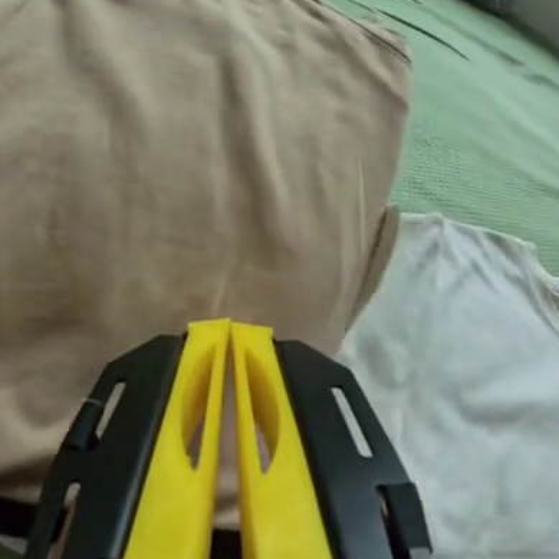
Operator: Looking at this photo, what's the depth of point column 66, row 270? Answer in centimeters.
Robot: 13.6 centimeters.
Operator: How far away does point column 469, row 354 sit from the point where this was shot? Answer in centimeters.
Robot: It's 32.1 centimeters away.
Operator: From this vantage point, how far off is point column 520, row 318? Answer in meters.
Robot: Estimated at 0.361 meters.
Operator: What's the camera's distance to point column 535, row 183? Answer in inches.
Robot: About 19.9 inches.
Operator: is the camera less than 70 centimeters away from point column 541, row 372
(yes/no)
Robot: Yes
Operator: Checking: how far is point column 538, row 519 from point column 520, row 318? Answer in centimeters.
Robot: My estimate is 18.9 centimeters.
